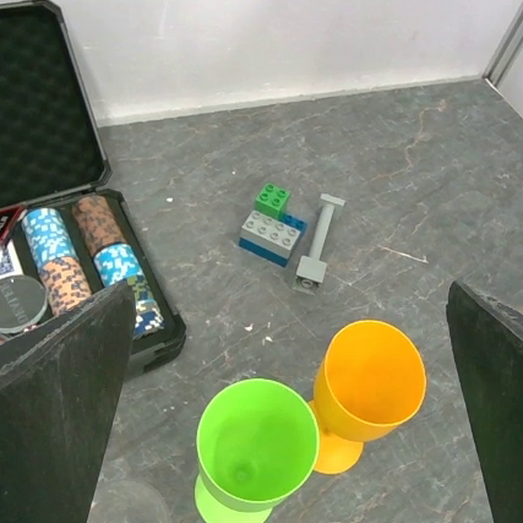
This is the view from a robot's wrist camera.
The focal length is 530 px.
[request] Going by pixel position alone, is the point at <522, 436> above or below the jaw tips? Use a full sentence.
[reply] The point at <522, 436> appears below the jaw tips in the camera image.
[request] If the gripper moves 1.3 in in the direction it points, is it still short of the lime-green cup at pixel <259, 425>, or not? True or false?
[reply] true
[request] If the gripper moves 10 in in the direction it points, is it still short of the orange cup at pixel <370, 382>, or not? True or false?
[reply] false
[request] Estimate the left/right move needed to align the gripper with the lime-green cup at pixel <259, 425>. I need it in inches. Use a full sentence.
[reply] Compared with the fingertips, the lime-green cup at pixel <259, 425> sits off to the side by 1.2 in left.
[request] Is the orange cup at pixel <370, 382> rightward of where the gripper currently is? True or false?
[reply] true
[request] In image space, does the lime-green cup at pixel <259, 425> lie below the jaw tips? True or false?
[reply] True.
